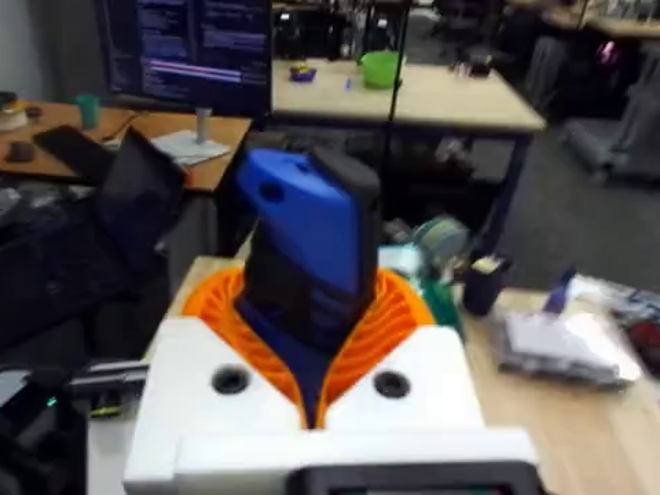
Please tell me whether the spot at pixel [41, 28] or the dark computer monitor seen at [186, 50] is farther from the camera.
The spot at pixel [41, 28]

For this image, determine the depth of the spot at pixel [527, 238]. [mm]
About 2939 millimeters

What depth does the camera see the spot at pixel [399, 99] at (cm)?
About 238.5 centimeters

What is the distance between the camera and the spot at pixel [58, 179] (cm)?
About 149.0 centimeters

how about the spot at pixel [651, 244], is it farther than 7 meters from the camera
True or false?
False

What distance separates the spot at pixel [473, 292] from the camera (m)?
About 0.887 meters

